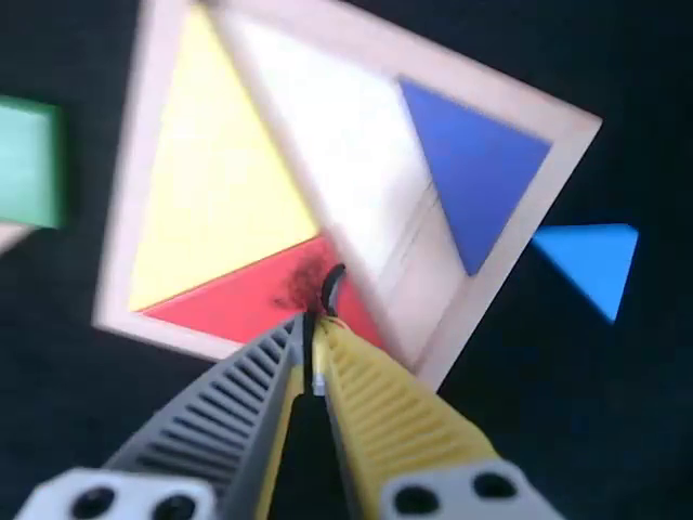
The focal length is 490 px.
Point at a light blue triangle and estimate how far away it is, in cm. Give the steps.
Location: (590, 261)
Edges: (570, 281), (627, 225)
Apparent span = √((627 - 570)² + (281 - 225)²) = 80 px
True span ≈ 2.5 cm
Depth = focal length × true span / apparent span = 490 × 2.5 / 80 = 15.3 cm
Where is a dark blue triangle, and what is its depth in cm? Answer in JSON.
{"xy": [471, 163], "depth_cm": 15.0}
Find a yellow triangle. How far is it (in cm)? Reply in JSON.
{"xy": [218, 195], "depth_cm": 15.5}
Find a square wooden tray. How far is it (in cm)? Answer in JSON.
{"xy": [569, 134], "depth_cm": 14.7}
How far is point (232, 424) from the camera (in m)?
0.088
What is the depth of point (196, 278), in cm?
16.9
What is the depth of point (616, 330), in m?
0.182
